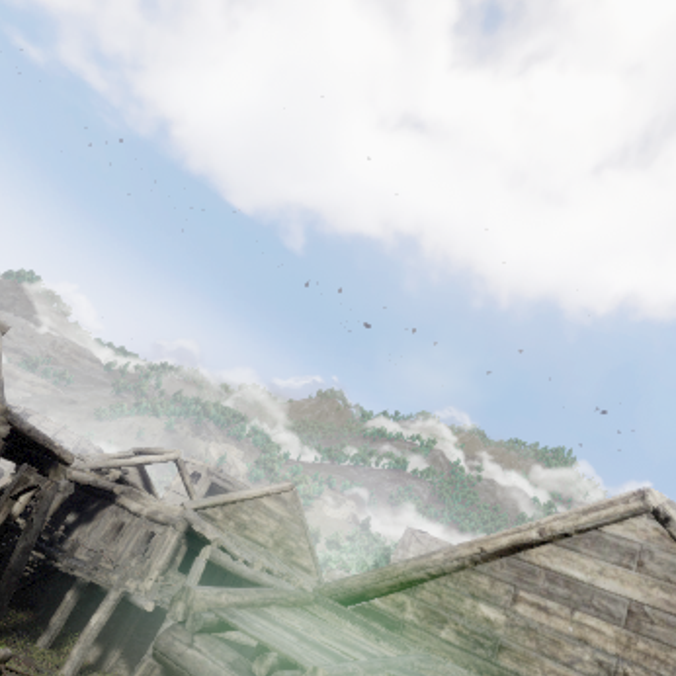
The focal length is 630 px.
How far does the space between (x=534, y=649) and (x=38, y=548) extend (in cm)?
2060

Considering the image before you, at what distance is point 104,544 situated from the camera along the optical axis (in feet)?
81.2

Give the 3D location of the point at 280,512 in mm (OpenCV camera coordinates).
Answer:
(-2388, 7797, 26577)

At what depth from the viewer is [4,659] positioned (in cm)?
841

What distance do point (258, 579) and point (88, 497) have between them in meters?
9.43

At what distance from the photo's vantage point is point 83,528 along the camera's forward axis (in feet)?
86.7

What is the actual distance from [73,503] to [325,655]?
2442 centimetres

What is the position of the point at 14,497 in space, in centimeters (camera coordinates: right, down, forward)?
(-810, 426, 1650)

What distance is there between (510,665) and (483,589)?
42.4 inches

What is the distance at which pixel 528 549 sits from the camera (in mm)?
8015

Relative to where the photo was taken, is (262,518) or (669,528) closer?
(669,528)

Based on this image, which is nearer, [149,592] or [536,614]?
[536,614]

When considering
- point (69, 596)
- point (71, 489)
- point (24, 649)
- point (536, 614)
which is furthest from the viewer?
point (71, 489)

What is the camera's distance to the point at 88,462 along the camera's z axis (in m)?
31.9

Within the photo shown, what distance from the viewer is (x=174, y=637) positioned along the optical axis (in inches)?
282

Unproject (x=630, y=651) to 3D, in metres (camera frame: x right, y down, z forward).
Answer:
(3.49, 3.77, 6.61)

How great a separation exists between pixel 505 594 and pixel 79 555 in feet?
64.5

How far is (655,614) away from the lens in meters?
6.69

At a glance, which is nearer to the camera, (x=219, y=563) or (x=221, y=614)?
(x=221, y=614)

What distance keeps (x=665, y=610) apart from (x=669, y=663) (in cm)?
60

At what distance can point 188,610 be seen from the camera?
7.33 m

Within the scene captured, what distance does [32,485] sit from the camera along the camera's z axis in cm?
1622

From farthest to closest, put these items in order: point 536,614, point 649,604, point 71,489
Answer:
point 71,489
point 536,614
point 649,604
